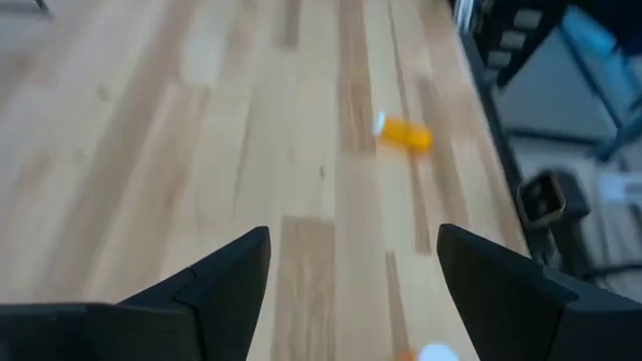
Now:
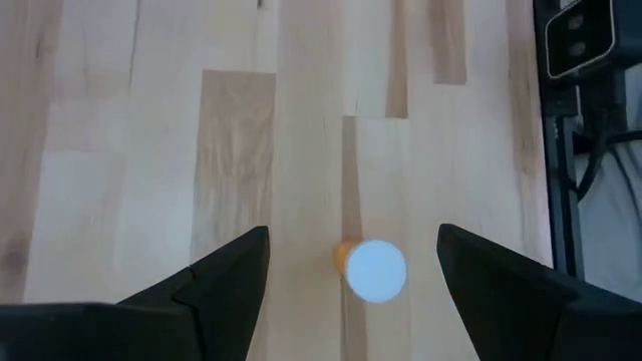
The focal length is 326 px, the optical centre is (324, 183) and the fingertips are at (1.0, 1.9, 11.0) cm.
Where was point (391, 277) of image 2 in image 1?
out of view
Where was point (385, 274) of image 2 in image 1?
out of view
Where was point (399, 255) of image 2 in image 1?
[454, 356]
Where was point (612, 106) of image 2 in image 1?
[575, 248]
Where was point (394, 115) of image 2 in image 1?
[422, 253]
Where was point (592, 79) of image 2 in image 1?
[559, 228]
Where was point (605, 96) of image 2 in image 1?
[569, 241]
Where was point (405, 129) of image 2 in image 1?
[432, 264]
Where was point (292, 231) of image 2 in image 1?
[353, 346]
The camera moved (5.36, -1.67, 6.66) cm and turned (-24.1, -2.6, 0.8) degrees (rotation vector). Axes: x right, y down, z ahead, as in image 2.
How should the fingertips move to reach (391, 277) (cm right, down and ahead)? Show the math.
Match in image 1: out of view, so can't triangulate
Depth by eye ≈ 14.0 cm
Right of the camera = (x - centre x) * depth / focal length = (391 - 324) * 14.0 / 326 = 2.9 cm
Down from the camera = (y - centre y) * depth / focal length = (277 - 183) * 14.0 / 326 = 4.0 cm
From the fingertips = (right, down, depth) - fingertips = (2.9, 4.0, 14.0) - (1.0, 1.9, 11.0) = (1.9, 2.1, 3.0) cm
If I closed now, would that point be between the fingertips? no
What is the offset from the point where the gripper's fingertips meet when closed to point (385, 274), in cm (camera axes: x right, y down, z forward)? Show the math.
Match in image 1: out of view, so can't triangulate
Depth by eye ≈ 14.0 cm
Right of the camera = (x - centre x) * depth / focal length = (385 - 324) * 14.0 / 326 = 2.6 cm
Down from the camera = (y - centre y) * depth / focal length = (274 - 183) * 14.0 / 326 = 3.9 cm
From the fingertips = (right, down, depth) - fingertips = (2.6, 3.9, 14.0) - (1.0, 1.9, 11.0) = (1.6, 2.0, 3.0) cm
If I closed now, would that point be between the fingertips? no
